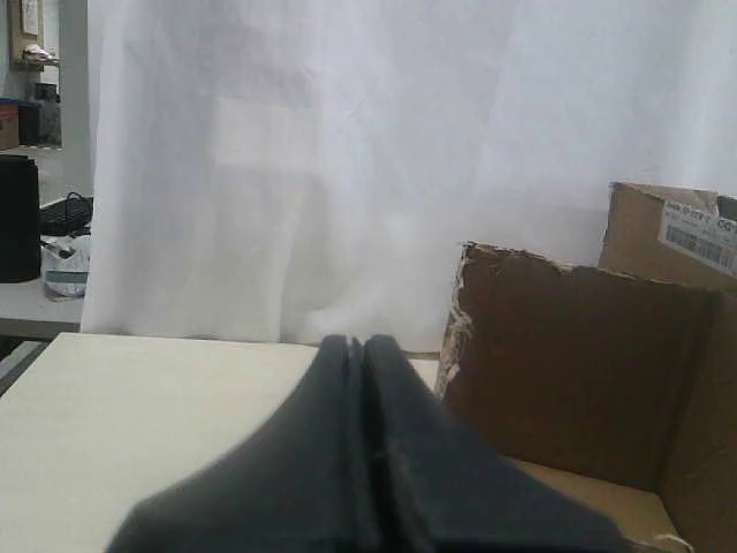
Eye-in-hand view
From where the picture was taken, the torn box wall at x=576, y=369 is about 47.2 cm away.
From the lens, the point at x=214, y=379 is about 62.1 cm away.
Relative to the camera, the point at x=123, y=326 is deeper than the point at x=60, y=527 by 29.1 cm.
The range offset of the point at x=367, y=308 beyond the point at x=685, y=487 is 27.1 cm.
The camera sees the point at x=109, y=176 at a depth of 63.4 cm.
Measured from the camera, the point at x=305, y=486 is 6.1 cm away.
